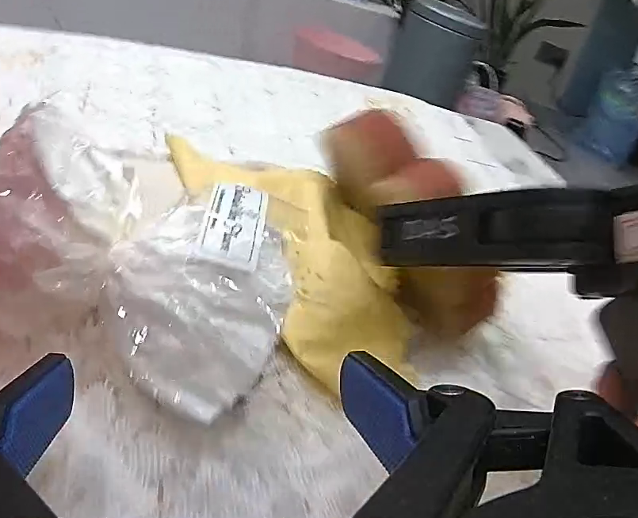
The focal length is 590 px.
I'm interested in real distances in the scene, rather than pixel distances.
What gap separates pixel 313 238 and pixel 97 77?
24.4 cm

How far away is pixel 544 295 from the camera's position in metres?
0.364

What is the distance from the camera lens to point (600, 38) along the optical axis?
2.321 meters

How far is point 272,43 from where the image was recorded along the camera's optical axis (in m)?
1.667

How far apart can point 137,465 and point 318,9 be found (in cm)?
166.9

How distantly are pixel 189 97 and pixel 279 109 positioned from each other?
0.242ft

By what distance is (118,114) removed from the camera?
36.7 cm

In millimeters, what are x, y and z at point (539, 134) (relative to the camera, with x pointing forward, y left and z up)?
(2358, -942, 503)

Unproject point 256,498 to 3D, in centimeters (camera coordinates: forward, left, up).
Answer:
(18.1, 1.8, -7.7)

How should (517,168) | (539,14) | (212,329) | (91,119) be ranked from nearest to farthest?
(212,329) → (91,119) → (517,168) → (539,14)

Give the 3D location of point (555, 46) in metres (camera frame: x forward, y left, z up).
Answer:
(2.332, -1.057, 0.886)

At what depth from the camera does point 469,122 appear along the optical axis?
622mm

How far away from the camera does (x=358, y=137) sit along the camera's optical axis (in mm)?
280

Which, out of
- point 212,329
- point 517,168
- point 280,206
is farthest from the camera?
point 517,168

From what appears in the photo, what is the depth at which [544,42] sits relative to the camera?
229.8 cm

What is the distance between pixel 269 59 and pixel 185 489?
166.0cm

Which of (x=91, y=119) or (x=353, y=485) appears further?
(x=91, y=119)

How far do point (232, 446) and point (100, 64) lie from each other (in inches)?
13.63

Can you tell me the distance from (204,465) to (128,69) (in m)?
0.351

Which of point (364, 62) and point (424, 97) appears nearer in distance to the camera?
point (364, 62)

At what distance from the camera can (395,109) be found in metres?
0.555

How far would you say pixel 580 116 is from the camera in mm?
2578

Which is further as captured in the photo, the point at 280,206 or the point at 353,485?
the point at 280,206
